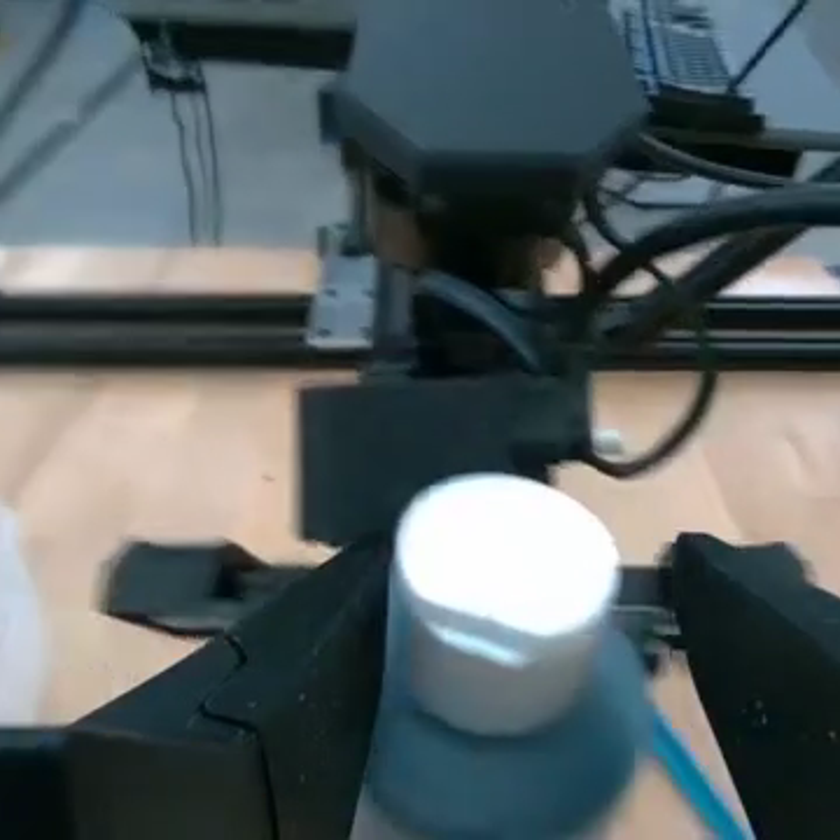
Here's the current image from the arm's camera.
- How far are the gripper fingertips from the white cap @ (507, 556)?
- 18mm
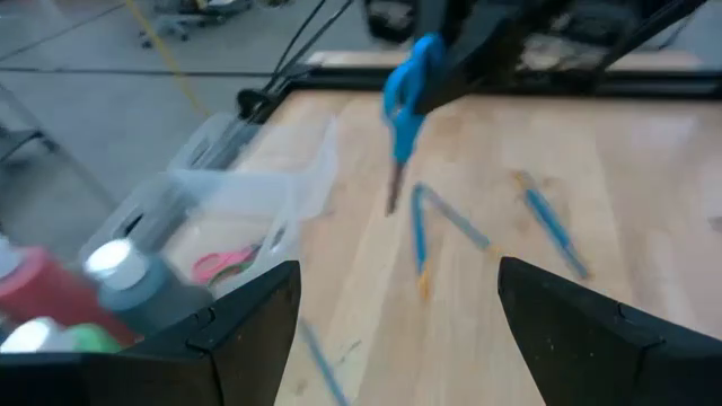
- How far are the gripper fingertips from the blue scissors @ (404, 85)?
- 135mm
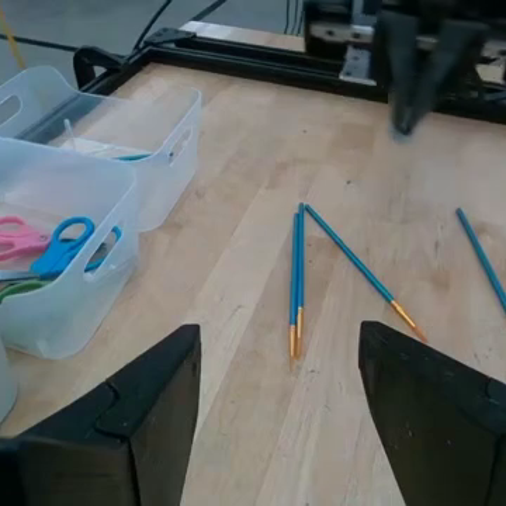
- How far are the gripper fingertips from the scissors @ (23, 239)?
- 340mm
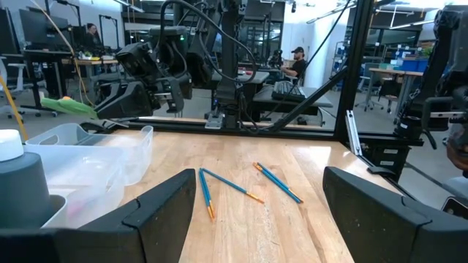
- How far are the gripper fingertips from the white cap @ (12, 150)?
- 239mm
